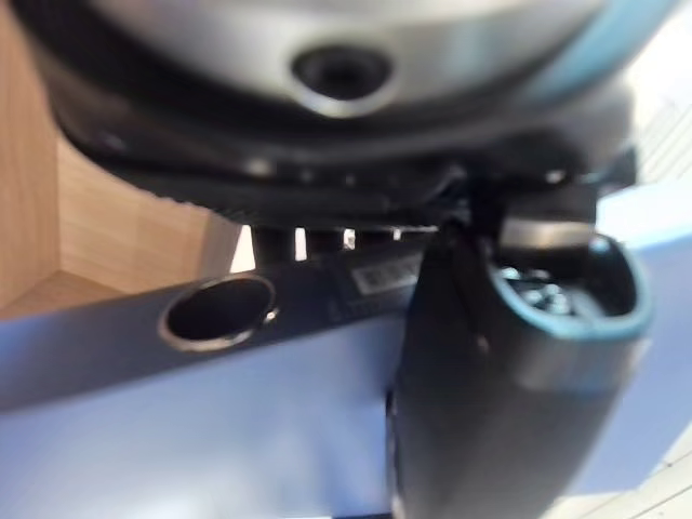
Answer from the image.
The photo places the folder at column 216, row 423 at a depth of 79 millimeters.
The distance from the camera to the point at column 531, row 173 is 52 millimeters.
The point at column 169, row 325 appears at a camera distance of 75 millimeters.
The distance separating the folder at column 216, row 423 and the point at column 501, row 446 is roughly 64 millimeters.
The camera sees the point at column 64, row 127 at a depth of 53 millimeters.
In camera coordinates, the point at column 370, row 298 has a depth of 79 millimeters.
